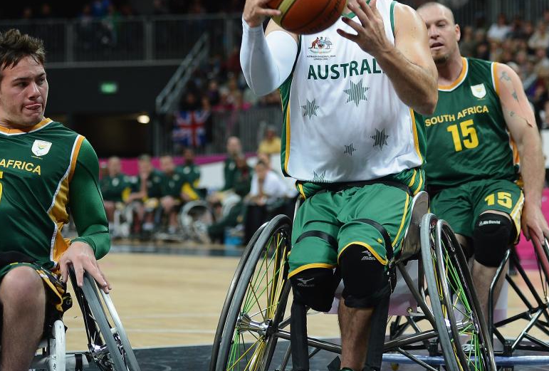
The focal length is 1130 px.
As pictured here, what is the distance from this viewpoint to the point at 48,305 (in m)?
4.08

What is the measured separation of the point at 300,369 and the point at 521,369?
2.69 metres

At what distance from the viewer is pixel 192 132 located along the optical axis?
75.2 feet

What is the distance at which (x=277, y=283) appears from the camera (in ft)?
14.9

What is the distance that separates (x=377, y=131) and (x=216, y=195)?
51.2 feet

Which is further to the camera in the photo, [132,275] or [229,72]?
[229,72]

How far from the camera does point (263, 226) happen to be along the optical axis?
168 inches

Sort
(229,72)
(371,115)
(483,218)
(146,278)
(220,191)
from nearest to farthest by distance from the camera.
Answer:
(371,115)
(483,218)
(146,278)
(220,191)
(229,72)

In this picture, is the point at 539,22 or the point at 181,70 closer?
the point at 539,22

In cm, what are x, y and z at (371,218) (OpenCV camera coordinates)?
(36, 12, 416)

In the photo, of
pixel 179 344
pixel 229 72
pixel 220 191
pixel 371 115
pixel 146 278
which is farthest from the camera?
pixel 229 72

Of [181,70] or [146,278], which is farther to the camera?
[181,70]

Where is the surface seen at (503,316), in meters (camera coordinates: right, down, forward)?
(1.29, 0.74, 6.38)

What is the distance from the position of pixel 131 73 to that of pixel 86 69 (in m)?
1.15

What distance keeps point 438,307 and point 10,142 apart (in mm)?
1720

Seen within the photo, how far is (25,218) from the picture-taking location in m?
4.19

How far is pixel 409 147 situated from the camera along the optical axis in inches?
176

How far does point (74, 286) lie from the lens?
4204 millimetres

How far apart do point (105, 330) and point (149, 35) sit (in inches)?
940

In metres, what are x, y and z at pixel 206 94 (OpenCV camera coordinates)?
(-1.48, -1.99, 24.70)

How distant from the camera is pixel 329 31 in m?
4.49

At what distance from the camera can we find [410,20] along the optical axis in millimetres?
4425

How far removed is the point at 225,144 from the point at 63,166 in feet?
59.3
